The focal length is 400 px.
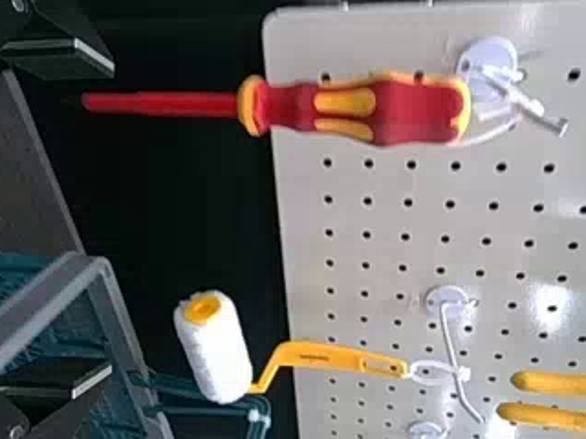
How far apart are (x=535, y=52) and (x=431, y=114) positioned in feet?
0.379

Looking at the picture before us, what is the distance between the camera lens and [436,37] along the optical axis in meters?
0.229

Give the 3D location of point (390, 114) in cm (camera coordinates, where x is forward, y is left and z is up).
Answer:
(16.3, -4.1, 4.4)

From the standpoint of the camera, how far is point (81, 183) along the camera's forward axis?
16.19 inches

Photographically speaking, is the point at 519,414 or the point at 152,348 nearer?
the point at 519,414

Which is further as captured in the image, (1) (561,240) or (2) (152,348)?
(2) (152,348)

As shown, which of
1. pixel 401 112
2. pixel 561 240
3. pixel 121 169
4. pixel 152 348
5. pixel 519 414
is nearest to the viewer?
pixel 401 112

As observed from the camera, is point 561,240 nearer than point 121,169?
Yes

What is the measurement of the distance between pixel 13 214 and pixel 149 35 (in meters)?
0.223

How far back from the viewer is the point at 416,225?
0.292 metres

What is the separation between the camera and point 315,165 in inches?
11.25

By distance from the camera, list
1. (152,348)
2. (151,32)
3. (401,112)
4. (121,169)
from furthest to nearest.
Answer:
1. (152,348)
2. (121,169)
3. (151,32)
4. (401,112)

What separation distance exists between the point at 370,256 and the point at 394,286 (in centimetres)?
3.4

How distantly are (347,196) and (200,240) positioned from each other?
178 millimetres

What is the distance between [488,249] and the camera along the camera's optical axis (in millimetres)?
289

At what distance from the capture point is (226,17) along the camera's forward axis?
0.295 m

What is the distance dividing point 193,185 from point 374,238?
0.583 feet

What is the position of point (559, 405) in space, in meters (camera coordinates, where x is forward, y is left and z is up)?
(0.349, -0.241, -0.168)

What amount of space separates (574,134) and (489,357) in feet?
0.656

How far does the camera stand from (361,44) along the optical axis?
0.787 ft

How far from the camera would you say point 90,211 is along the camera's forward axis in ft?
1.399

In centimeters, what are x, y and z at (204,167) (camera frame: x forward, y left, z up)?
(36.2, 8.0, 4.7)

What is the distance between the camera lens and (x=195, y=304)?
0.940 ft
